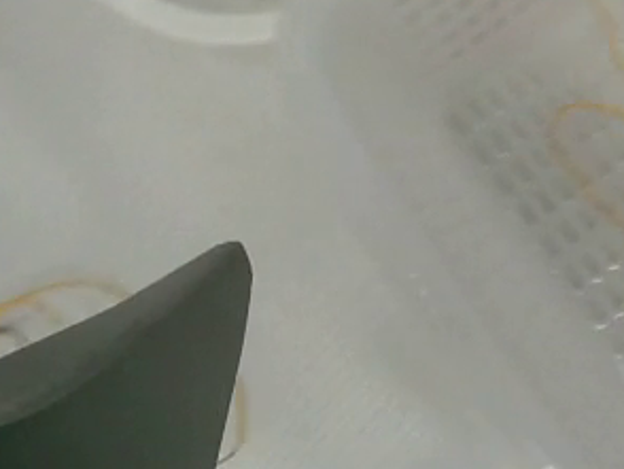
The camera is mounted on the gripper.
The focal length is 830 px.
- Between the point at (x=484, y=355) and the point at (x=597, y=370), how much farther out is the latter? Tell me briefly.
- Estimated 0.087 m.
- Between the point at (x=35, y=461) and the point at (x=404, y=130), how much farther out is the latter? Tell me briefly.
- Estimated 0.234 m.
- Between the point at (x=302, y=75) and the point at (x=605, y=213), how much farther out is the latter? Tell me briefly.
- Estimated 0.072 m.
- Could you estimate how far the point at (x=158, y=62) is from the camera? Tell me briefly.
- About 0.375 m from the camera.
